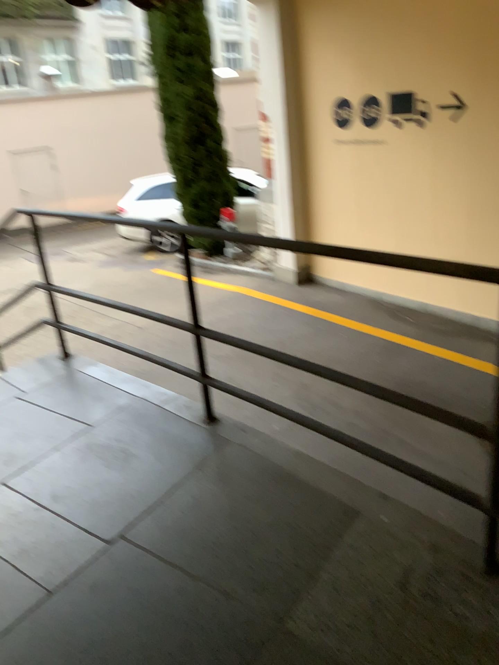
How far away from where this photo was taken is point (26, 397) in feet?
9.84

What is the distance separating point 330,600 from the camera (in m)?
1.62

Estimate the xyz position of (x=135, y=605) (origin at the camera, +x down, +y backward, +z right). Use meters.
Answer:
(0.85, -1.67, -0.34)

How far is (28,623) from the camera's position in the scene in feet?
5.40

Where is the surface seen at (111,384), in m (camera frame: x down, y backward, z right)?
(0.33, -3.06, -0.76)

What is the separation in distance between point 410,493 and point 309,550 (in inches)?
60.6

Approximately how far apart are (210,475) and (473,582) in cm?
103

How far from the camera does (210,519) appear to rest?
199cm

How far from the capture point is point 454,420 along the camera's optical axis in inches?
59.0

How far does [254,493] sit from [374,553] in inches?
20.3

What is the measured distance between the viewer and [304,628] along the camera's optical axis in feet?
5.04

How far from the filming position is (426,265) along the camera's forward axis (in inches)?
57.6

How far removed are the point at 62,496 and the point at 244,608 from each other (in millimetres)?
935

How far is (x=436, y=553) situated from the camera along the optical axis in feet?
5.72

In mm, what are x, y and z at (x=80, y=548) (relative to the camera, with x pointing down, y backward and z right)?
(777, -1916, -585)

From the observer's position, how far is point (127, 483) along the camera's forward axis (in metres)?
2.23

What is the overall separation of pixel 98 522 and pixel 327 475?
0.89 metres
